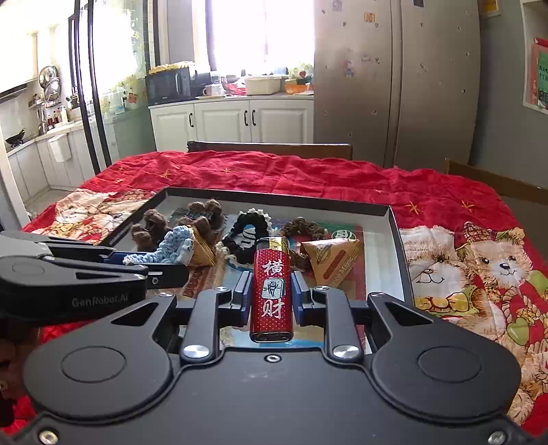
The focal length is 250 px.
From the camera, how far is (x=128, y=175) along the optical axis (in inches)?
20.33

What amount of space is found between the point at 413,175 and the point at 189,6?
2366mm

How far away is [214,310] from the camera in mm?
77

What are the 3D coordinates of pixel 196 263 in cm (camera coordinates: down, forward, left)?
(5.0, 25.3, 7.9)

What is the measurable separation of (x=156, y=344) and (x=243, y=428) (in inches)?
1.28

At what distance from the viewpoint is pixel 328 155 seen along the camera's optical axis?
601mm

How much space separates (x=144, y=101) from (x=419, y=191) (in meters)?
2.258

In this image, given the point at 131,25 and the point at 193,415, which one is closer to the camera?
the point at 193,415

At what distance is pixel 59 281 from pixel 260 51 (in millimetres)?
2240

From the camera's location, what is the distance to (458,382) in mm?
36

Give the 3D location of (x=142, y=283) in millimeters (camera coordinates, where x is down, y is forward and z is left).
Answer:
(37, 123, 71)

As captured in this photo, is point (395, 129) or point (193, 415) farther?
point (395, 129)

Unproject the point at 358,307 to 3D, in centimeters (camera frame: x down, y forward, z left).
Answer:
(3.3, 8.4, -3.1)

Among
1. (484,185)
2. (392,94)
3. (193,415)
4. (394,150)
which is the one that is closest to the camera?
(193,415)

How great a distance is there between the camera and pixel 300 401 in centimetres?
4.1

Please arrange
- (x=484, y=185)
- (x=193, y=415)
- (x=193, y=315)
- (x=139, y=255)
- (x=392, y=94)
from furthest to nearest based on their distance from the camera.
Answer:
1. (x=392, y=94)
2. (x=484, y=185)
3. (x=139, y=255)
4. (x=193, y=315)
5. (x=193, y=415)

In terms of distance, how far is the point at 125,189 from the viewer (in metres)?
0.449

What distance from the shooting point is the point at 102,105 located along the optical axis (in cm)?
145.8

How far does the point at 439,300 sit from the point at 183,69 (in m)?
2.010

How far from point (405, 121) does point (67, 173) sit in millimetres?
3296

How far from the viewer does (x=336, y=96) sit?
3.793ft

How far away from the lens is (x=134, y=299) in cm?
11.8
